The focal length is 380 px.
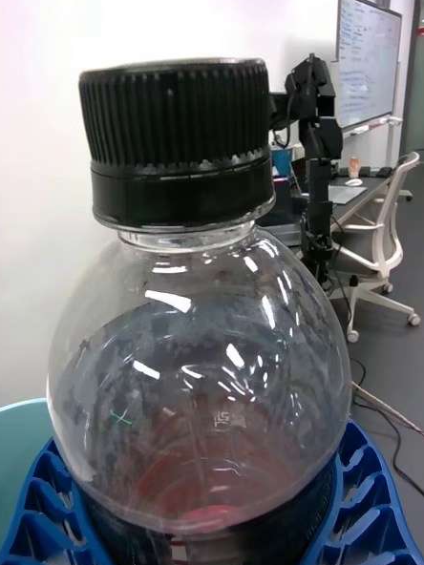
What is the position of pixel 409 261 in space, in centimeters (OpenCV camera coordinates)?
(151.7, -15.8, 289.8)

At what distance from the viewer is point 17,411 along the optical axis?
315 mm

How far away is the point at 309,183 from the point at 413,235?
324.0cm

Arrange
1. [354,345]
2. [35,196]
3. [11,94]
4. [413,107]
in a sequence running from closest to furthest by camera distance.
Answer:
[11,94], [35,196], [354,345], [413,107]

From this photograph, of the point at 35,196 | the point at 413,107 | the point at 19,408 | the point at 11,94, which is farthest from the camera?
the point at 413,107

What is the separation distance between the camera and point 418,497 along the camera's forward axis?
1273mm

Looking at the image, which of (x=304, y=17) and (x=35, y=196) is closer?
(x=35, y=196)

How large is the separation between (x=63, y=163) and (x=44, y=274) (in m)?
0.440

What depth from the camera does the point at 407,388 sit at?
171.8 centimetres

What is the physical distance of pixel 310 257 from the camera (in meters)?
0.649

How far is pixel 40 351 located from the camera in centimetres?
151.4

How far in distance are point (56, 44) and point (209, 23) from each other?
0.931 metres

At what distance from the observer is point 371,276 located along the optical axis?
199.4 cm

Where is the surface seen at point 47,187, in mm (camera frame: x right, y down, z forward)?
(-627, -362, 1410)

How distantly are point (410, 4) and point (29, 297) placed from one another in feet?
20.000

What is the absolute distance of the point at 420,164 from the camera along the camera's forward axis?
5.896 m

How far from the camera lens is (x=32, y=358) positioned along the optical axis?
1.491 meters

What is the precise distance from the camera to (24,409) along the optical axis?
0.317 metres

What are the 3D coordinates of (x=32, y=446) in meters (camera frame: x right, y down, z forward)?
(-0.159, 0.146, 0.327)

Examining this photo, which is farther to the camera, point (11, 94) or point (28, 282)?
point (28, 282)

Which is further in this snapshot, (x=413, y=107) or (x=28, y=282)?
(x=413, y=107)

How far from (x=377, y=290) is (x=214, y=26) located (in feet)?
6.094

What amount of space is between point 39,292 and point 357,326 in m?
1.709
